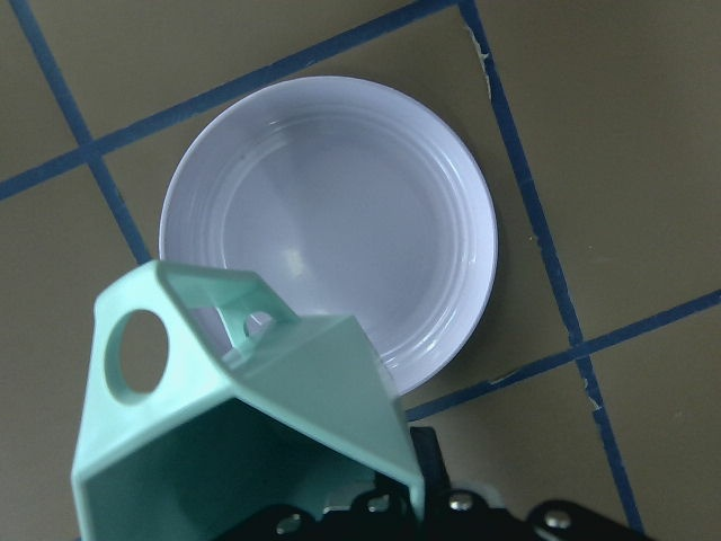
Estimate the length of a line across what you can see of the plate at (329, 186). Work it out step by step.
Real size ≈ 19.2 cm
Opposite edges: (203, 130), (489, 293)
Size in pixels = √((489 - 203)² + (293 - 130)²) = 329 px
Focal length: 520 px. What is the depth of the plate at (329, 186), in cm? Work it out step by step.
Depth = focal length · real size / size in pixels = 520 · 19.2 / 329 = 30.3 cm
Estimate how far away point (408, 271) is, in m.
0.336
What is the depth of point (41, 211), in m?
0.326
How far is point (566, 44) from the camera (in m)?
0.311
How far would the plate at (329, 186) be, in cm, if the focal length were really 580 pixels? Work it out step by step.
Depth = focal length · real size / size in pixels = 580 · 19.2 / 329 = 33.8 cm
